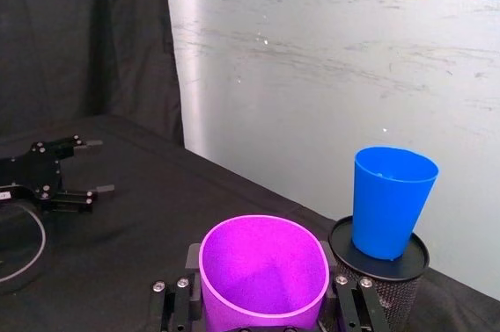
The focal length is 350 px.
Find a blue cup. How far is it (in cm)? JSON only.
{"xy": [393, 180], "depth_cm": 25.4}
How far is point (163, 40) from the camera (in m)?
0.953
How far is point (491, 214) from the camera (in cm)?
62.0
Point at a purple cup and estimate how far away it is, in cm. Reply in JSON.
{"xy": [262, 264], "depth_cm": 16.5}
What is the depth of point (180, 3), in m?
1.010
